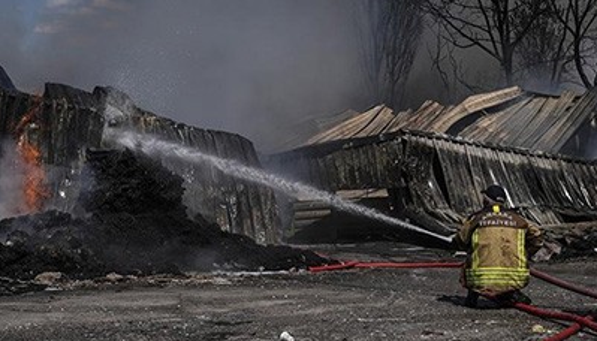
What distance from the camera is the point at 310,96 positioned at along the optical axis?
105 feet

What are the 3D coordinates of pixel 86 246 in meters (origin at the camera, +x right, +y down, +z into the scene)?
(-2.52, 0.90, 10.59)

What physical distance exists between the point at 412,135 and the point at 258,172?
3.29 metres

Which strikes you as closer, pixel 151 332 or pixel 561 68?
pixel 151 332

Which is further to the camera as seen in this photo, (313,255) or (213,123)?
(213,123)

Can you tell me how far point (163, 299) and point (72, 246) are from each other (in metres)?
2.83

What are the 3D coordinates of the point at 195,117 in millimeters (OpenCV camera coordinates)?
(-3055, -1573, 26356)

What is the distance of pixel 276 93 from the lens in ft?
99.5

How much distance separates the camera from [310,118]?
25.5m

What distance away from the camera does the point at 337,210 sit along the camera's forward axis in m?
18.6

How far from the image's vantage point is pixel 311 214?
62.9 ft

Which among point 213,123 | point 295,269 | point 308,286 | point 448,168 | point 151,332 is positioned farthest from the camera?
point 213,123

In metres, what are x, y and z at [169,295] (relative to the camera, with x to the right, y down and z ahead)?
(-1.21, 1.18, 8.43)

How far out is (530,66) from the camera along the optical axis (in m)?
29.7

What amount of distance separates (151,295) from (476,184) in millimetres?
10441

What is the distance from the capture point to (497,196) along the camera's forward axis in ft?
24.3

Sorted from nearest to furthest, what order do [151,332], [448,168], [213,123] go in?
1. [151,332]
2. [448,168]
3. [213,123]

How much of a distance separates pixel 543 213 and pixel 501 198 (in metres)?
11.8

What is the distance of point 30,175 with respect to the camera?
12.5 meters

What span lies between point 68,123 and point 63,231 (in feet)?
9.05

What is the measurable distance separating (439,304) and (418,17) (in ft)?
82.6

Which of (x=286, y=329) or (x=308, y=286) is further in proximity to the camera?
(x=308, y=286)

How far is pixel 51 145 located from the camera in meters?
12.8
